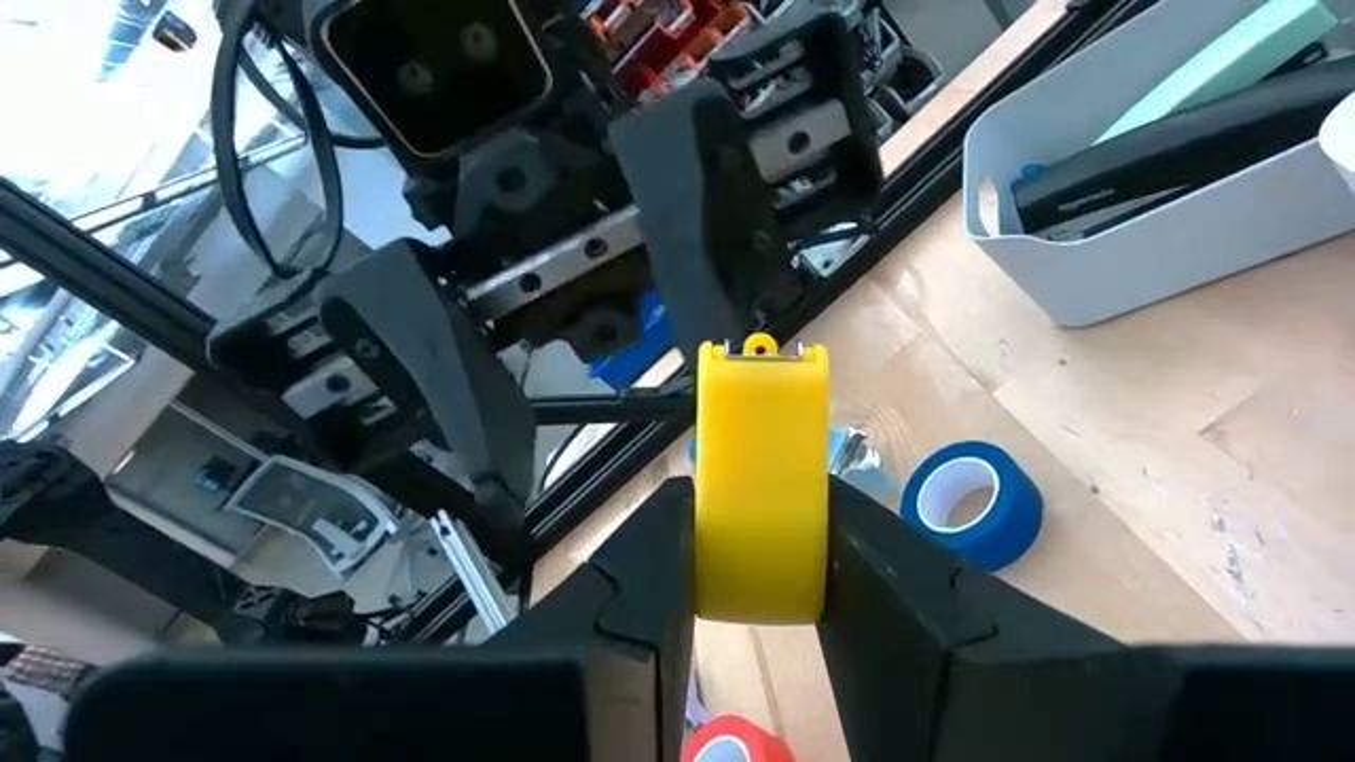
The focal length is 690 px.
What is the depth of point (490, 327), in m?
0.194
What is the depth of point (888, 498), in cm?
39.1
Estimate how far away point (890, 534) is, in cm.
8.2
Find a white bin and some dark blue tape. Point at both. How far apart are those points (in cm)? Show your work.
White bin: pixel (1277, 208), depth ~ 29.0 cm
Dark blue tape: pixel (996, 540), depth ~ 30.5 cm
Offset across the image ~ 18.4 cm
Depth offset = 30.5 - 29.0 = 1.5 cm
Distance = sqrt(offset across the image**2 + depth offset**2) = sqrt(18.4**2 + 1.5**2) = 18.5 cm
